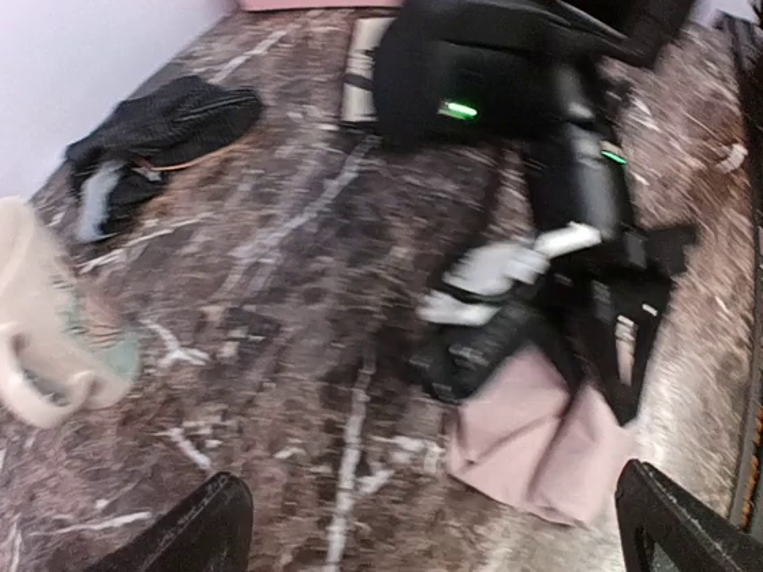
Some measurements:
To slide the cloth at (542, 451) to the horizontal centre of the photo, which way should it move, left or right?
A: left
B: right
A: left
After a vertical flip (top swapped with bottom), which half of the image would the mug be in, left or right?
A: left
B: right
A: left
